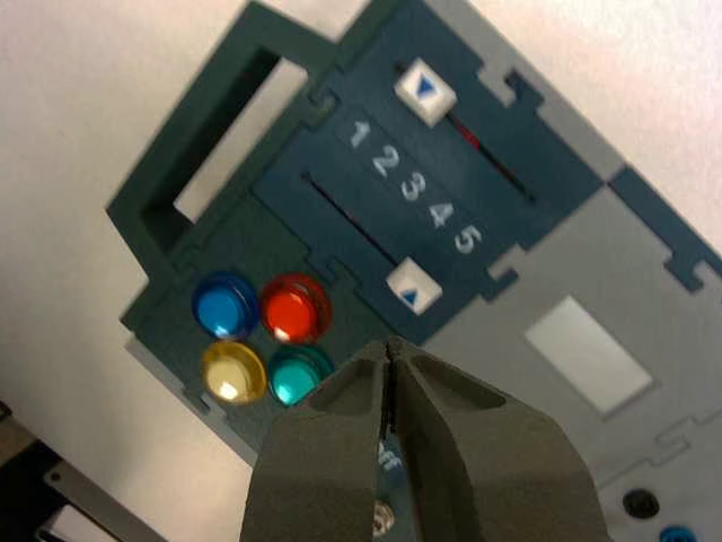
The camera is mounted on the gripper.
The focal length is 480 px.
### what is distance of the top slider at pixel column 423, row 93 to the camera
Looks like 16.5 cm.

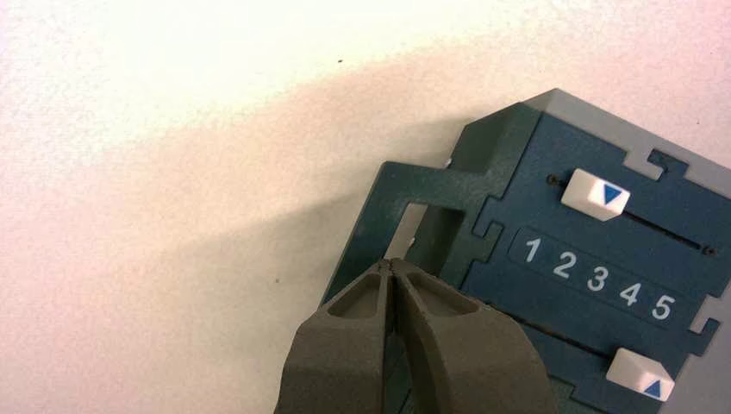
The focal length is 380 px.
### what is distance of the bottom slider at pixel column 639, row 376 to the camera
Looks like 13.8 cm.

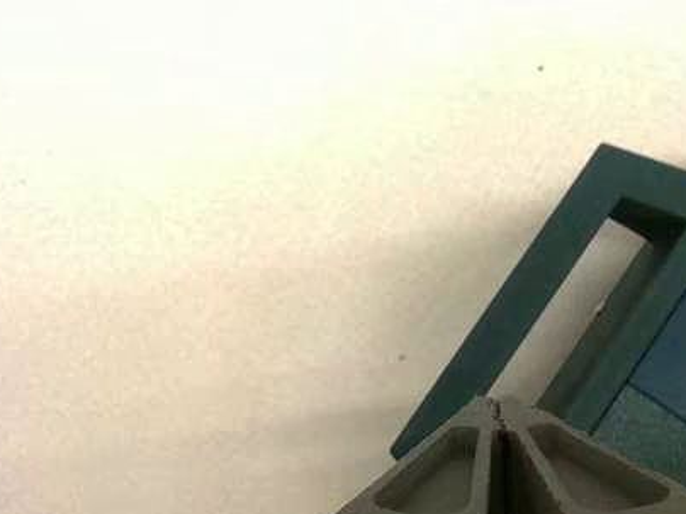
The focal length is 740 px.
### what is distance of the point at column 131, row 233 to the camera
Looks like 33.7 cm.

